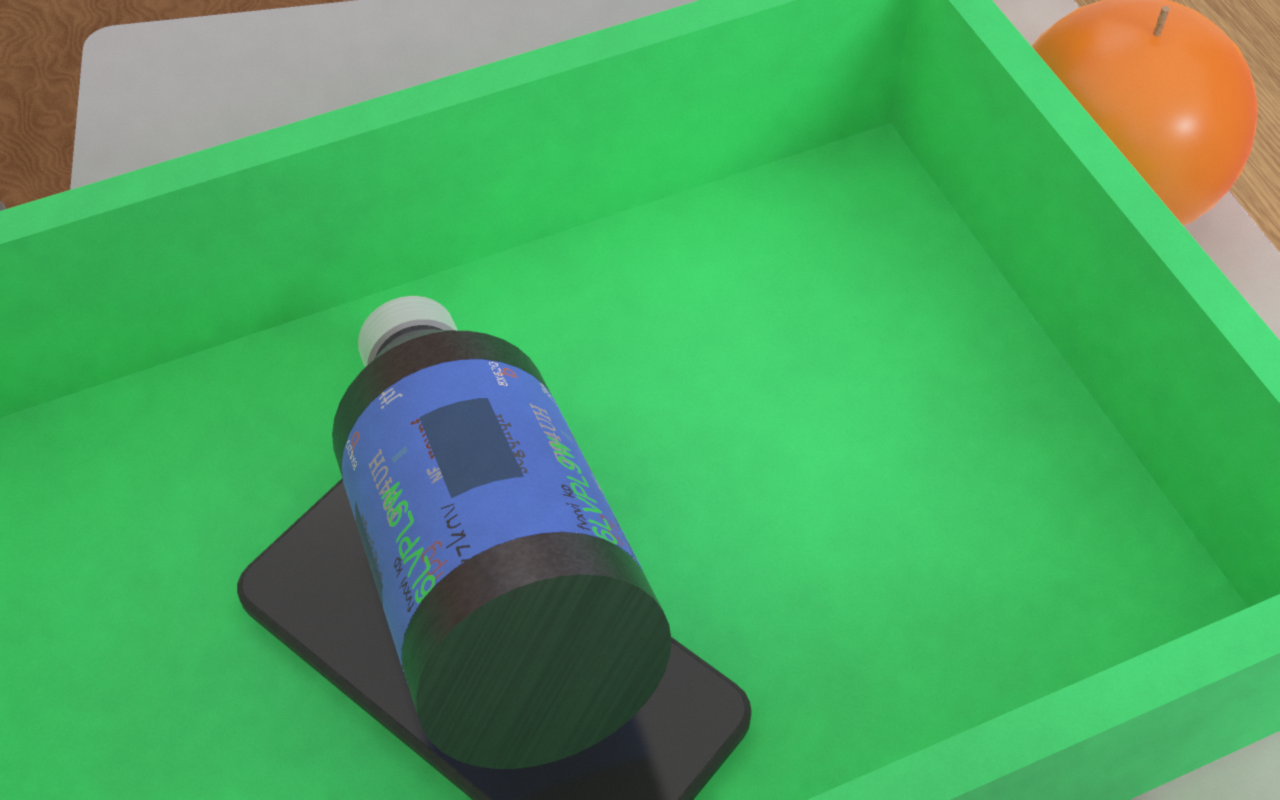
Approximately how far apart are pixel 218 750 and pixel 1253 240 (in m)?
0.375

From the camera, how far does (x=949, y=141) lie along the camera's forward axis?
51.9 centimetres

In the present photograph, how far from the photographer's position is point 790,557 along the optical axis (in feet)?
1.494

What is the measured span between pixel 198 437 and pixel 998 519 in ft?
0.812

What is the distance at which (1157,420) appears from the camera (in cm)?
45.6

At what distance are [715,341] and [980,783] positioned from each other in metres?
0.198

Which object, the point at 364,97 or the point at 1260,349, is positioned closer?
the point at 1260,349

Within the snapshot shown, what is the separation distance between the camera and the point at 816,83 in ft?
1.718

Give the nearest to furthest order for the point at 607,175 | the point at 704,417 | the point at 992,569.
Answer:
the point at 992,569, the point at 704,417, the point at 607,175

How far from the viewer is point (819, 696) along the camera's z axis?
43.0cm

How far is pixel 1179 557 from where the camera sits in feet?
1.490

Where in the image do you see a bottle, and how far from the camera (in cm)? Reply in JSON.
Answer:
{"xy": [491, 546], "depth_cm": 35.3}

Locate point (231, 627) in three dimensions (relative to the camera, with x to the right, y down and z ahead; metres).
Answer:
(-0.118, 0.066, 0.444)

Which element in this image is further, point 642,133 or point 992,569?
point 642,133

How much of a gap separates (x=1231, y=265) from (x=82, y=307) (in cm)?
37.4

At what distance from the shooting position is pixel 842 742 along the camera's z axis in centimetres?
42.2

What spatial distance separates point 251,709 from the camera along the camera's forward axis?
42.9 cm

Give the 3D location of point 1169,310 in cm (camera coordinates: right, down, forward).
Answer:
(14.8, -2.5, 43.1)
